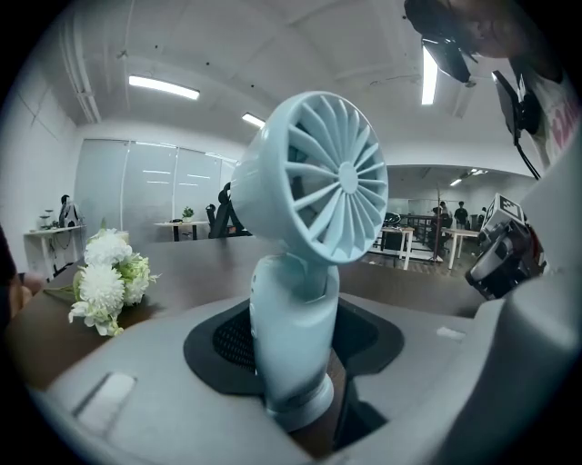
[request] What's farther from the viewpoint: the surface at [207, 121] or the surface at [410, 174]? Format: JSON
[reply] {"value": "surface at [410, 174]"}
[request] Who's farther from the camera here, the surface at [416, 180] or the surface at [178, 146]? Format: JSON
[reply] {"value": "surface at [416, 180]"}
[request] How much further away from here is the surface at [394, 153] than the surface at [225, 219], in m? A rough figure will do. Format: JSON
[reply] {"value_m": 1.6}
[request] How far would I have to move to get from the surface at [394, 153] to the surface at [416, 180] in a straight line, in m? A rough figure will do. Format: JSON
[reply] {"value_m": 2.7}
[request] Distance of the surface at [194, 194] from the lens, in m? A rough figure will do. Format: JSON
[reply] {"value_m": 2.6}
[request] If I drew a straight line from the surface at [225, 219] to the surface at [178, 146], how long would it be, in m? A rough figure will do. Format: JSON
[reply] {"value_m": 2.9}
